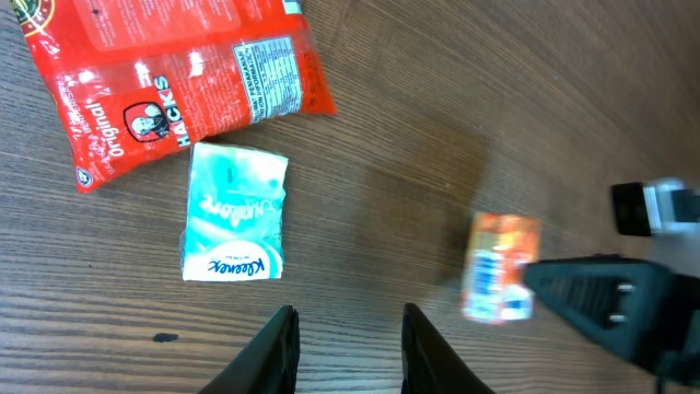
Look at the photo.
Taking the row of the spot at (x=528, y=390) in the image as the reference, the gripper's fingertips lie above it.
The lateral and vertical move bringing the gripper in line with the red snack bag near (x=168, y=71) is 8.2 centimeters to the left and 5.3 centimeters up.
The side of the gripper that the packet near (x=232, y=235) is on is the left.
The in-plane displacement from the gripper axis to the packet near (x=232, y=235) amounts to 6.2 centimeters to the left and 2.8 centimeters down.
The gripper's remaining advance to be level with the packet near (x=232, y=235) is 8.9 centimeters.
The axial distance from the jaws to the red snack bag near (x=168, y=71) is 9.8 centimeters.
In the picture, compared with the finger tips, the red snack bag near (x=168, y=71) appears higher.
